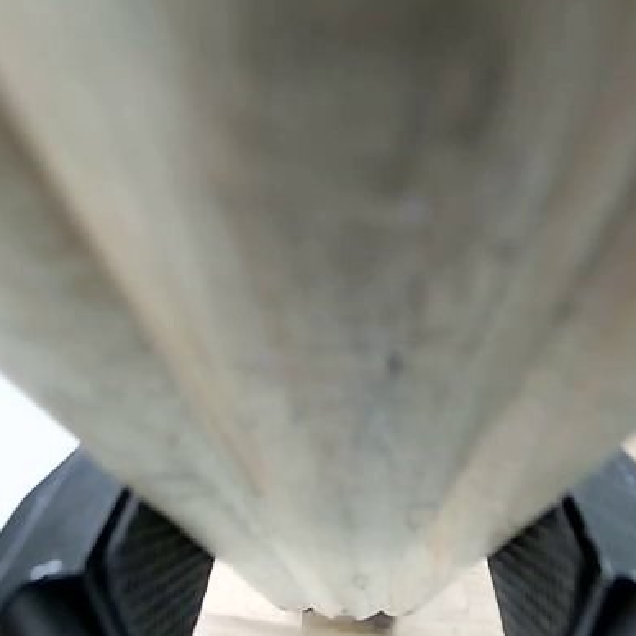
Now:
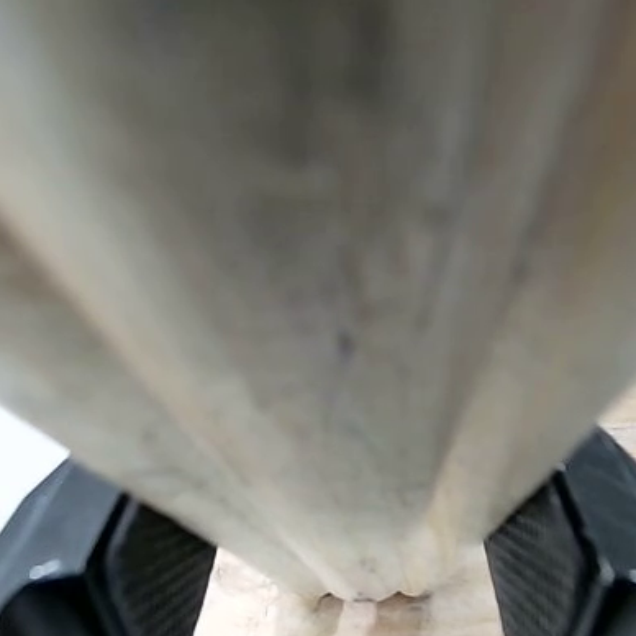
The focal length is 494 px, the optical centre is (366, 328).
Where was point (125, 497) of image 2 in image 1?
on the gripper
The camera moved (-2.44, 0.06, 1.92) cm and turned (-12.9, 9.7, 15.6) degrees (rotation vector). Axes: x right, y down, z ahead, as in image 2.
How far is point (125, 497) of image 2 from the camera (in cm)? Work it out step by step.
Match in image 1: it moves with the camera, so can't triangulate
Estimated depth ≈ 6.3 cm
